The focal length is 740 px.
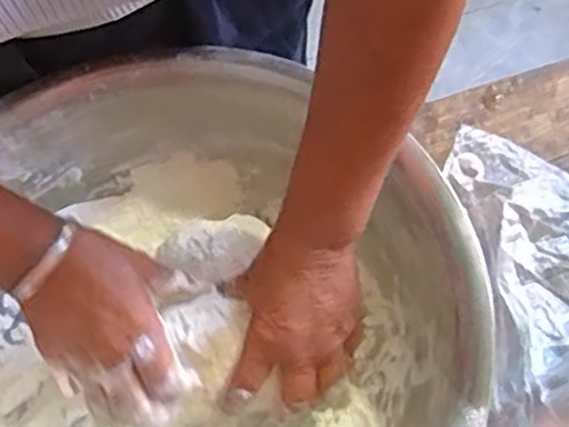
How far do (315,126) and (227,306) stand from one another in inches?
5.98

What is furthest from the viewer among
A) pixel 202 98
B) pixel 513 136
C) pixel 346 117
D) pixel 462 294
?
pixel 513 136

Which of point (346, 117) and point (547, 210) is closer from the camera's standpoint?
point (346, 117)

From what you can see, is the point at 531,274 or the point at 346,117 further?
the point at 531,274

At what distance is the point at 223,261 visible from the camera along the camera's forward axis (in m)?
0.561

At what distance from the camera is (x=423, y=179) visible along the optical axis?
490 millimetres

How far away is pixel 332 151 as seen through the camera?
0.432 m

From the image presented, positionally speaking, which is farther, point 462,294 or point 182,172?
point 182,172

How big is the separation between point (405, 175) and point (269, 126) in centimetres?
12.4

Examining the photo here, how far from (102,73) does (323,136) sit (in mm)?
181

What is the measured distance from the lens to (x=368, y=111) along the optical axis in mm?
411

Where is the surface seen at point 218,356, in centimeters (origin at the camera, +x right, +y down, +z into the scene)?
(-4.1, 9.4, 50.6)

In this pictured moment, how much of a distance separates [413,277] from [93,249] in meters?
0.218

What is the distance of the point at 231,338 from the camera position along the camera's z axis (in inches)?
20.01

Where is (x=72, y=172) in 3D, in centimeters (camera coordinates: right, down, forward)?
(-15.4, -3.1, 58.6)

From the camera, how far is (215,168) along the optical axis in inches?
23.99

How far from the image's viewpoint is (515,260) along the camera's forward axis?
1.876 ft

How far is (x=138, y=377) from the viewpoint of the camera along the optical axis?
0.468m

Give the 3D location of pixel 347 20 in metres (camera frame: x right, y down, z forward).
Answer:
(0.035, -0.104, 0.396)

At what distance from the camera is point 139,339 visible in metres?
0.459

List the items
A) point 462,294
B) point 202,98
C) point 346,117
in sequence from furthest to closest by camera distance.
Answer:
point 202,98 → point 462,294 → point 346,117

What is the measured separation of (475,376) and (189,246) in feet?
0.776

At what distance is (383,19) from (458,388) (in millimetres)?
228
